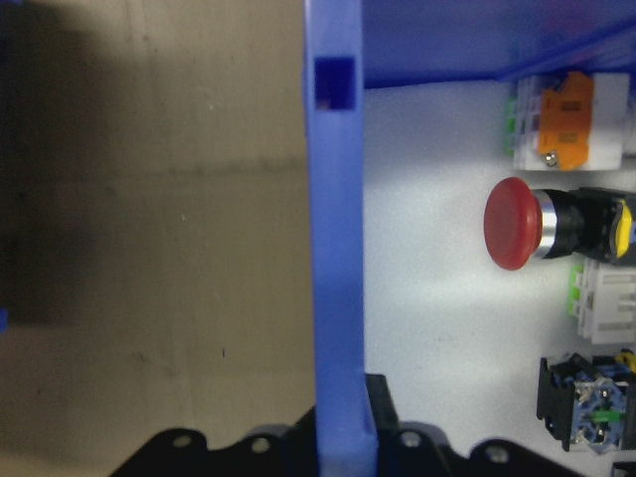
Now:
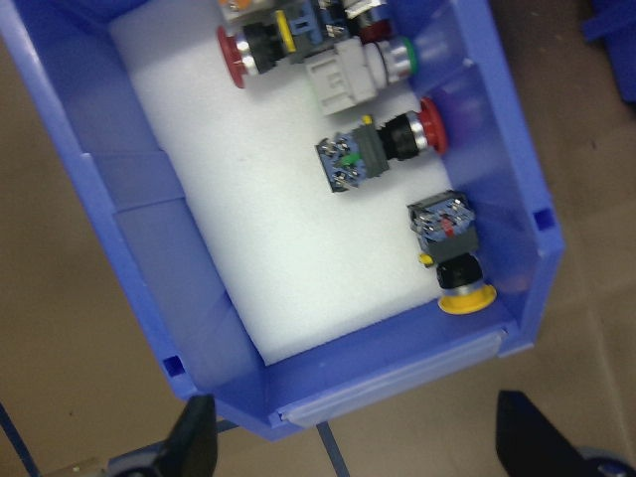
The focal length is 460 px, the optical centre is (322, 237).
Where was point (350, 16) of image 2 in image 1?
out of view
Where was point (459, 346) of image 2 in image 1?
out of view
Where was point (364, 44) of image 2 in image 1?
out of view
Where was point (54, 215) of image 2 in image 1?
out of view
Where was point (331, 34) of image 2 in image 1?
out of view
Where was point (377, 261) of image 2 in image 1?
out of view
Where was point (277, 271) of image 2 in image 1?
out of view
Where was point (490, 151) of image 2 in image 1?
out of view
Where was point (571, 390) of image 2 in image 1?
out of view
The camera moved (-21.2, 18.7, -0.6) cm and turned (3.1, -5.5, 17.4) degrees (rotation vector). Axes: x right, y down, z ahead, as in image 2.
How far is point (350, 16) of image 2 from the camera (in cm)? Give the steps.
Match in image 1: out of view, so can't triangulate
Depth ≈ 27.3 cm
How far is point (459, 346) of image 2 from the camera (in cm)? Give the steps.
Match in image 1: out of view, so can't triangulate
Depth ≈ 30.0 cm
